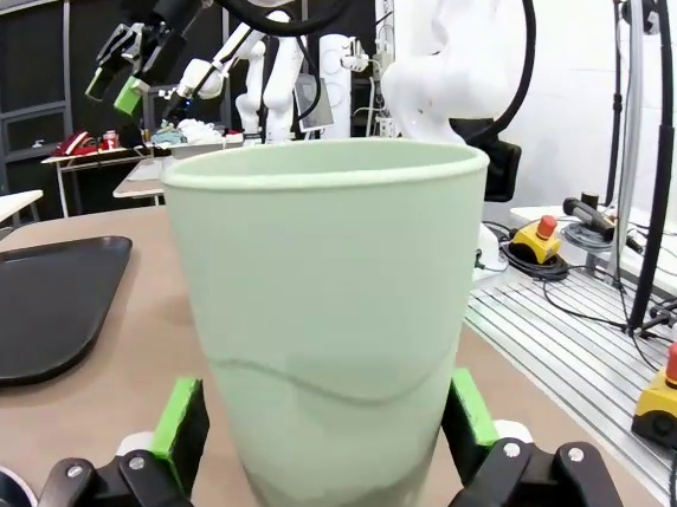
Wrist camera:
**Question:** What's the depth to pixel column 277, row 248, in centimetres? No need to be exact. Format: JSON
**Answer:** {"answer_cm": 7}

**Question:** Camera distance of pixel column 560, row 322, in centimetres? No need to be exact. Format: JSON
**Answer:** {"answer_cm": 63}

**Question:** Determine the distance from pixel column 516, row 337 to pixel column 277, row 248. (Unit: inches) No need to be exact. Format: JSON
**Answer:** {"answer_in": 23}

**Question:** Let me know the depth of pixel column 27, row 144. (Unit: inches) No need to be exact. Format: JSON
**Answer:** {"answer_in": 144}

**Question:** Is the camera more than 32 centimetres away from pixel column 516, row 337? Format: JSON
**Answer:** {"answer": true}

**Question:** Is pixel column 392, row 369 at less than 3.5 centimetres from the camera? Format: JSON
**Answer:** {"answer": false}

